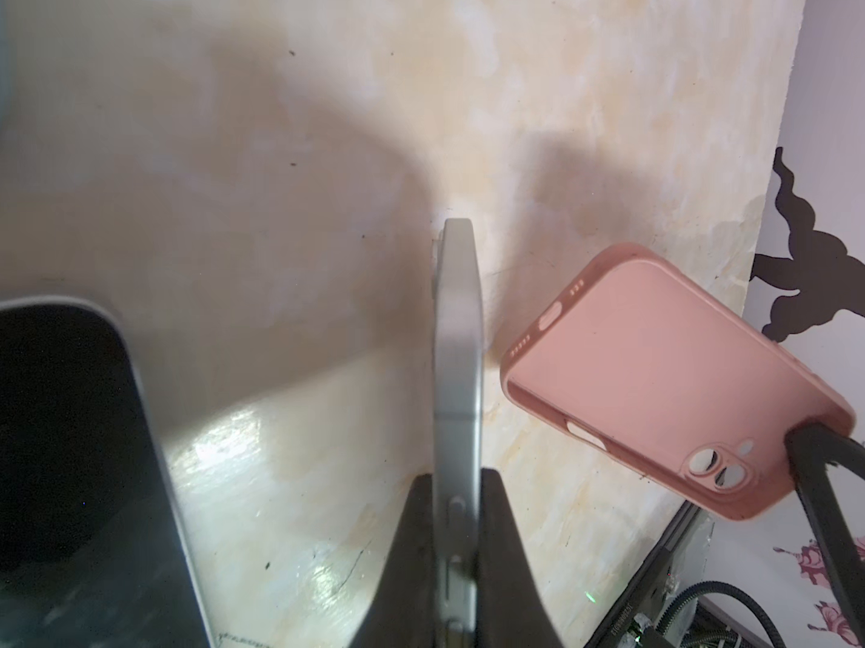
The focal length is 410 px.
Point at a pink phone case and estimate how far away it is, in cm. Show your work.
Position in the image: (635, 364)
Edges: (624, 464), (736, 315)
Size in pixels = √((736 − 624)² + (464 − 315)²) = 186 px
Real size ≈ 7.8 cm
Distance = focal length × real size ÷ size in pixels = 410 × 7.8 ÷ 186 = 17.2 cm
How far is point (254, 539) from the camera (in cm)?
11.3
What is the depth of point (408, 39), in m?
0.114
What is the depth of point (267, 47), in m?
0.091
